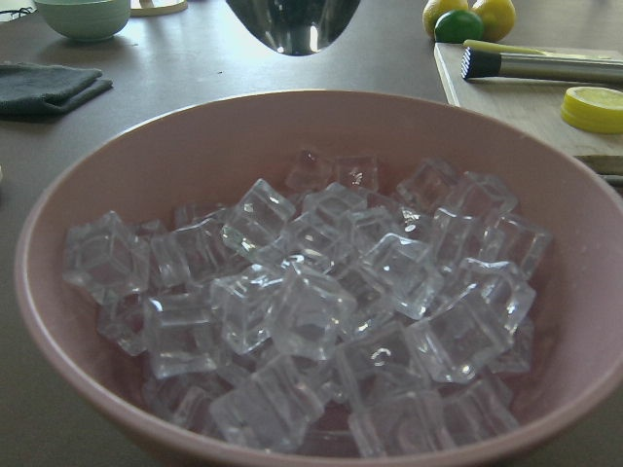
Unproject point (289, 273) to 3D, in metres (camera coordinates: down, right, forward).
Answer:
(0.014, -0.009, 0.174)

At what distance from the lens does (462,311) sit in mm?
161

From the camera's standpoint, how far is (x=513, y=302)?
0.165 meters

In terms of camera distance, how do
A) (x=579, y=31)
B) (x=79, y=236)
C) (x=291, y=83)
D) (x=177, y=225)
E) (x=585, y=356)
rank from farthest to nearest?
(x=579, y=31)
(x=291, y=83)
(x=177, y=225)
(x=79, y=236)
(x=585, y=356)

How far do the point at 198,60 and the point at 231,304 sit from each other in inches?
20.30

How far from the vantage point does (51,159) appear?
1.248 ft

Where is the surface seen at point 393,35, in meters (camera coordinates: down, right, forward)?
(-0.314, 0.127, 0.707)

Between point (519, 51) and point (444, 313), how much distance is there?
525 millimetres

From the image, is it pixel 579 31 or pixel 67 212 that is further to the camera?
pixel 579 31

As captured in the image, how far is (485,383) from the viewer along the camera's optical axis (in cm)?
14.9

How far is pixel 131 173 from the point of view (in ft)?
0.654

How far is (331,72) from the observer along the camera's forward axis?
1.849 feet

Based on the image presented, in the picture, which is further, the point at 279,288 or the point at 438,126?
the point at 438,126

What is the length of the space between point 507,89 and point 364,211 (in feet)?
1.153

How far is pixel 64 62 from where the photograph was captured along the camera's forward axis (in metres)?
0.591

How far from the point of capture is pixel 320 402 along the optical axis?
0.460ft

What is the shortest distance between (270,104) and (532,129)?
269 mm

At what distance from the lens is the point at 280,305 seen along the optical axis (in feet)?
0.542

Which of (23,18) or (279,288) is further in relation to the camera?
(23,18)

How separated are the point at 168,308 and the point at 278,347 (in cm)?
4.7

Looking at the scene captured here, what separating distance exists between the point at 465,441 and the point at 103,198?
0.528 feet

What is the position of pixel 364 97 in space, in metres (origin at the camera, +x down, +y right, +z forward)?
(-0.071, 0.027, 0.231)

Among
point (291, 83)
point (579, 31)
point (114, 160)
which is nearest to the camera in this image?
point (114, 160)
